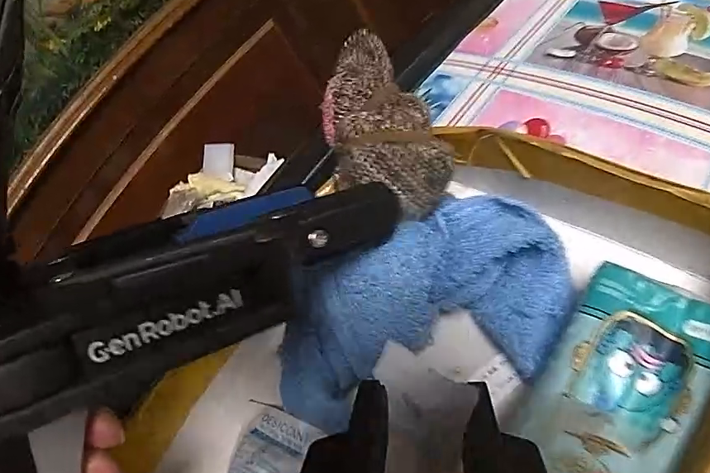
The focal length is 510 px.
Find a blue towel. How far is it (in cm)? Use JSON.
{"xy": [490, 259], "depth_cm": 17.3}
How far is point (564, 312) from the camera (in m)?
0.174
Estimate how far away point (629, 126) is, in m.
0.223
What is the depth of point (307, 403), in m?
0.181
